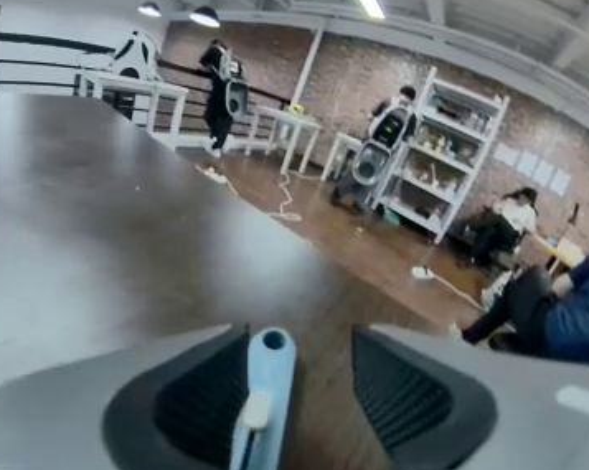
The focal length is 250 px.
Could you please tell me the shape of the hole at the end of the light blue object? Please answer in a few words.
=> Round
So is the spot at pixel (261, 51) further from the camera than 8 metres, would you say?
=> Nope.
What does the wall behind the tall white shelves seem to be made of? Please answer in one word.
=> Brick
i need the depth for the utility knife at (259, 414)
=> 0.11 metres.
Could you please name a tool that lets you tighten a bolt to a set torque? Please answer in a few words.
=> A torque wrench
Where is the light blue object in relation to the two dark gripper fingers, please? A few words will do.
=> Between them
Between the spot at pixel (505, 190) and the utility knife at (259, 414), what's the distance?
=> 4.13 metres.
From where the camera sits, does the spot at pixel (322, 139) lie nearer than the spot at pixel (505, 190)?
=> Nope.
